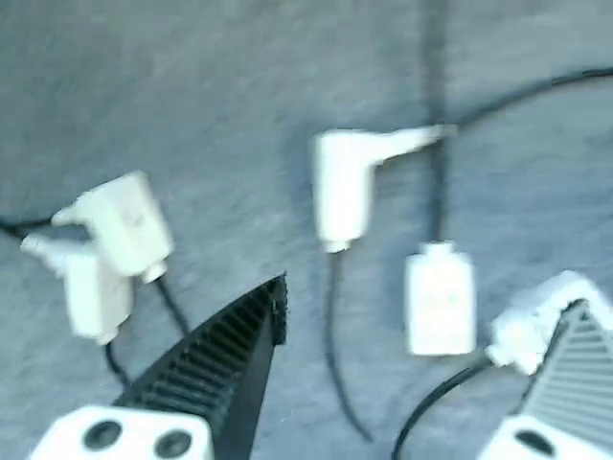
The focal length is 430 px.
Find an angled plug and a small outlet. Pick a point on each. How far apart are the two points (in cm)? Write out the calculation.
Angled plug: pixel (345, 183), depth ≈ 20.4 cm
Small outlet: pixel (441, 321), depth ≈ 22.1 cm
Offset across the image ≈ 8.5 cm
Depth offset = 22.1 - 20.4 = 1.7 cm
Distance = √(offset across the image² + depth offset²) = √(8.5² + 1.7²) = 8.7 cm
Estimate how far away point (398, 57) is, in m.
0.215
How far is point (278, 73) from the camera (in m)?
0.225
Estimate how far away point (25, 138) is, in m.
0.253
